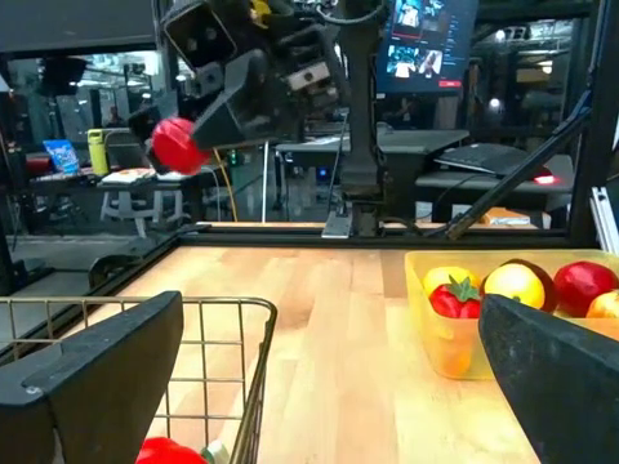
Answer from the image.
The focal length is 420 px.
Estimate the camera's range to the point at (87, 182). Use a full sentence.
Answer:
The camera sees the point at (87, 182) at a depth of 2.01 m.
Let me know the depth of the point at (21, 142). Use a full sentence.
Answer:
The camera is separated from the point at (21, 142) by 2.06 m.
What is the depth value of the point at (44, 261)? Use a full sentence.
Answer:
Looking through the camera, the point at (44, 261) is about 2.89 m away.
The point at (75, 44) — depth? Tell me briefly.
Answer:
The depth at the point at (75, 44) is 3.08 m.
